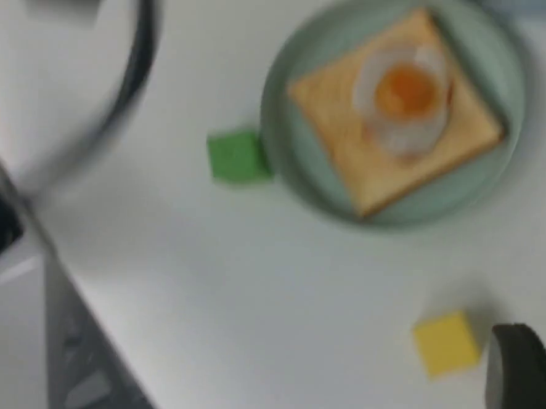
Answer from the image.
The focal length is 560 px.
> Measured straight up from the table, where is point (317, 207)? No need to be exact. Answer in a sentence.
Its height is 15 mm.
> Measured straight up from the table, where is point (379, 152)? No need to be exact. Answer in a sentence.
It's 20 mm up.
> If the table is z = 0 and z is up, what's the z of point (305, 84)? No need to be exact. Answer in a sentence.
It's 22 mm up.
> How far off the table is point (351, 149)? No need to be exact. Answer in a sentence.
Its height is 20 mm.
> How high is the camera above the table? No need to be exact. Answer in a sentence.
The camera is at 394 mm.
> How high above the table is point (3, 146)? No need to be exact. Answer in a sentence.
Its height is 0 mm.
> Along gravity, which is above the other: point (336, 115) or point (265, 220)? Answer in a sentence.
Point (336, 115) is higher.
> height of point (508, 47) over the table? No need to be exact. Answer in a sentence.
Its height is 19 mm.
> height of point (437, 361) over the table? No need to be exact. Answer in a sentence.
Its height is 35 mm.
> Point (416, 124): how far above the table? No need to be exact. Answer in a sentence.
Its height is 25 mm.
